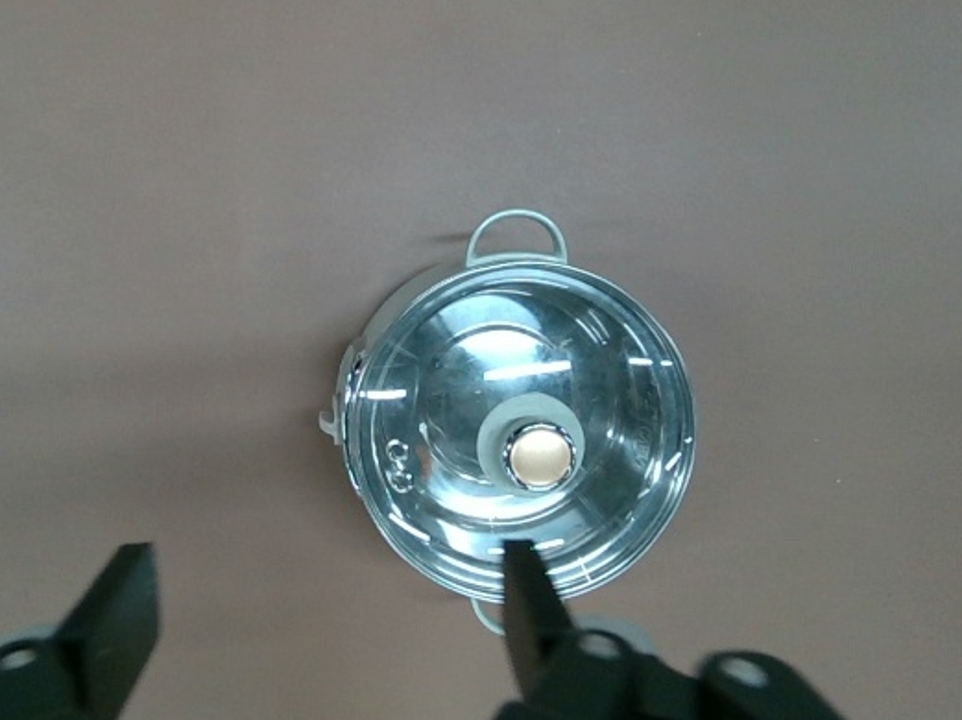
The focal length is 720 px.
Operator: From the camera's view, which way should the gripper move to reach the lid knob: right or left?
Robot: right
Operator: If the gripper moved sideways into the lid knob, which side of the gripper, left or right, would trail behind the contact, as the camera sees it?
Robot: left
